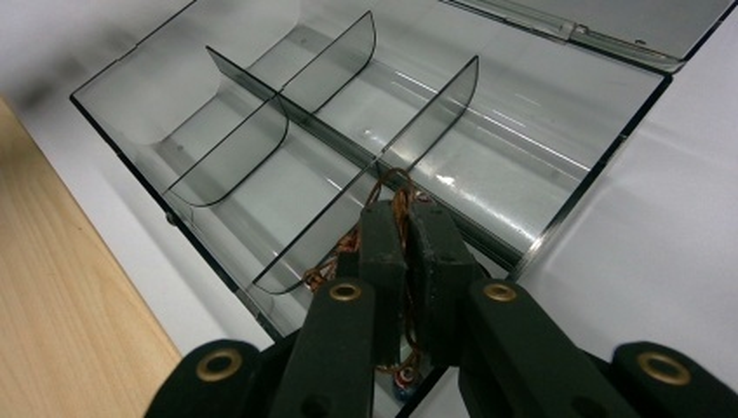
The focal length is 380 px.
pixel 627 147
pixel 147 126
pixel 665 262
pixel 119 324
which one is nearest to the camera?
pixel 665 262

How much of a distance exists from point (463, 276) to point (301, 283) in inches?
3.45

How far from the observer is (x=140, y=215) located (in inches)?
7.11

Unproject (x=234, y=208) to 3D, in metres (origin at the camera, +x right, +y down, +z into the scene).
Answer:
(-0.060, 0.000, 0.168)

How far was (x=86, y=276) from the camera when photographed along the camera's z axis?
197 mm

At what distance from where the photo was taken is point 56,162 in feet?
0.693

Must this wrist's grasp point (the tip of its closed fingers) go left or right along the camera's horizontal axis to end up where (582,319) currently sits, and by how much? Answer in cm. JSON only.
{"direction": "right", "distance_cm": 6.0}

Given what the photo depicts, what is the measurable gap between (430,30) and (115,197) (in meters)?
0.182

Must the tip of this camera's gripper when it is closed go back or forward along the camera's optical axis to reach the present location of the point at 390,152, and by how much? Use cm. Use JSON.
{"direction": "forward", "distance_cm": 2.6}

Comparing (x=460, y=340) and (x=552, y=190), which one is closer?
(x=460, y=340)

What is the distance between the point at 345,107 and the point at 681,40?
5.84 inches

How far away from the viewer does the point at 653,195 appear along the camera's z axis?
5.27 inches

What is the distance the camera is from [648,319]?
0.117 metres

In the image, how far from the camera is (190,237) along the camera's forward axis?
99 millimetres

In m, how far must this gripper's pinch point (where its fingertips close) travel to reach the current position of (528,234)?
0.055

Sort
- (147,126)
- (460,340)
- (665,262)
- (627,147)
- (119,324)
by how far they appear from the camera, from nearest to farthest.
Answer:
(460,340), (665,262), (627,147), (119,324), (147,126)

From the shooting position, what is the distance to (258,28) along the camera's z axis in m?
0.230

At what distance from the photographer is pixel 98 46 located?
0.261 meters

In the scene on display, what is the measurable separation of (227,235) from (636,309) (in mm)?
153

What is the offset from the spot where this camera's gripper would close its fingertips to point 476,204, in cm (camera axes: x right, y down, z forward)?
(3.3, -0.8, 3.3)

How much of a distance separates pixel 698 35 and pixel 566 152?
0.082 m

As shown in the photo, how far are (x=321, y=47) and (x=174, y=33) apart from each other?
0.110 m

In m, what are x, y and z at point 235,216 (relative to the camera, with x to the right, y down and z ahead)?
(-0.058, 0.004, 0.166)

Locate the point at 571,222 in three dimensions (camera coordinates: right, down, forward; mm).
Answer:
(73, 5, 136)

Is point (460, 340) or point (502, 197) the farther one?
point (502, 197)

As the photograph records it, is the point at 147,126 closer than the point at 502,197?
No

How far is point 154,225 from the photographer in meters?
0.176
